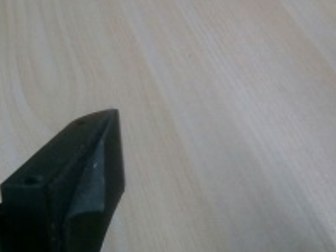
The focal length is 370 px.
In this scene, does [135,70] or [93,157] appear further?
[135,70]

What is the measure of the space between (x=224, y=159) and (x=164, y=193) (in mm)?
28

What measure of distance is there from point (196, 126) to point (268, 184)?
41mm

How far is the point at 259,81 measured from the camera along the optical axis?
171 mm

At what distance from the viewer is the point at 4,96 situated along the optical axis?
0.192m

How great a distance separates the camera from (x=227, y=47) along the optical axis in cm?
18.4

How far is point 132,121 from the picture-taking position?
0.173 meters

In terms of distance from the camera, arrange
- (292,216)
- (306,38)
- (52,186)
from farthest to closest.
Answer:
(306,38) > (292,216) > (52,186)

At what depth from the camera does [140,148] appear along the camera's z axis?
16.6cm

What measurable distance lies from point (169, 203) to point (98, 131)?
72mm

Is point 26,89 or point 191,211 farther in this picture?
point 26,89

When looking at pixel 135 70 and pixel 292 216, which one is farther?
pixel 135 70

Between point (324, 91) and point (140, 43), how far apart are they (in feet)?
0.314

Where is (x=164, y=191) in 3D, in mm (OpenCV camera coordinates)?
(-1, 27, 155)

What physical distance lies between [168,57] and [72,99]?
0.164 feet

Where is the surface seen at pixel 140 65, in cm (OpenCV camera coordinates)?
(-1.3, -3.0, 18.8)

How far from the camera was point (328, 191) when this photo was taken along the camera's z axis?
14.2cm

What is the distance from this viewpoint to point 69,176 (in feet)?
0.245

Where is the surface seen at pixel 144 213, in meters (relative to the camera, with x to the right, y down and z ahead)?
(-0.009, 0.035, 0.152)

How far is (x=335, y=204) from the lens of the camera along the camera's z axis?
13.9 centimetres

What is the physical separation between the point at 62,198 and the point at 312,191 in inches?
4.15

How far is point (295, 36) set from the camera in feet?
0.590

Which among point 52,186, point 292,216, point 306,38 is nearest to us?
point 52,186
